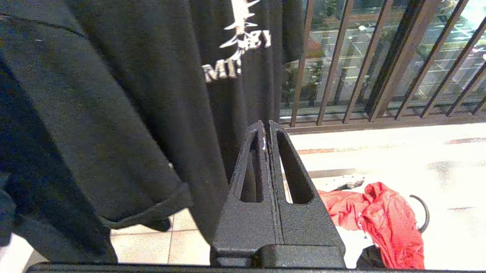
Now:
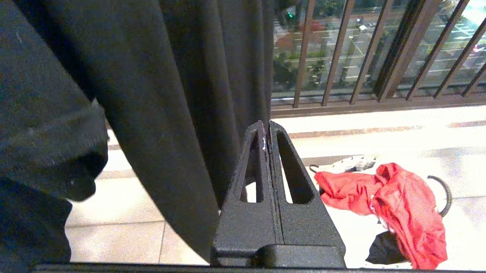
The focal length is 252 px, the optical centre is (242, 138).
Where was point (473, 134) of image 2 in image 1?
[457, 150]
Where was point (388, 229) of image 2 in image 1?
[373, 244]
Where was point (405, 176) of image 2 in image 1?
[389, 195]
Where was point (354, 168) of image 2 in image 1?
[345, 185]
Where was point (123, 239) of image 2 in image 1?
[132, 247]
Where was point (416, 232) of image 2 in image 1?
[397, 247]
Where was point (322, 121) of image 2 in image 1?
[317, 139]
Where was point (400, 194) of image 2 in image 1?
[384, 212]
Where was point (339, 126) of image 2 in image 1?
[333, 144]
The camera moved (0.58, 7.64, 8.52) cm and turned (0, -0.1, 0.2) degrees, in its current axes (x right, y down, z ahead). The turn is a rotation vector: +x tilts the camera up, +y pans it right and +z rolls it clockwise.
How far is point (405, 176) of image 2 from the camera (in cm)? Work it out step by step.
Same point in image 1: (389, 195)
Lens distortion: small
With the camera's turn undone = (389, 195) rotated by (0, 0.1, -0.2) degrees = (390, 195)
Disparity in y = 195 - 176 = 19 px
Pixels from centre = 195 - 138 = 57 px
Depth = (focal length * move down - pixels from centre * move ahead) / disparity = (252 * 7.64 - 57 * 8.52) / 19 = (1925.28 - 485.64) / 19 = 1439.64 / 19 = 75.8 cm
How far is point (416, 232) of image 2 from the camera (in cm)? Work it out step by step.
Same point in image 1: (397, 247)
Lens distortion: small
With the camera's turn undone = (397, 247) rotated by (0, 0.1, -0.2) degrees = (398, 247)
Disparity in x = 398 - 416 = -18 px
Pixels from centre = 398 - 242 = 156 px
Depth = (focal length * move right - pixels from centre * move ahead) / disparity = (252 * 0.58 - 156 * 8.52) / (-18) = (146.16 - 1329.12) / (-18) = -1182.96 / (-18) = 65.7 cm
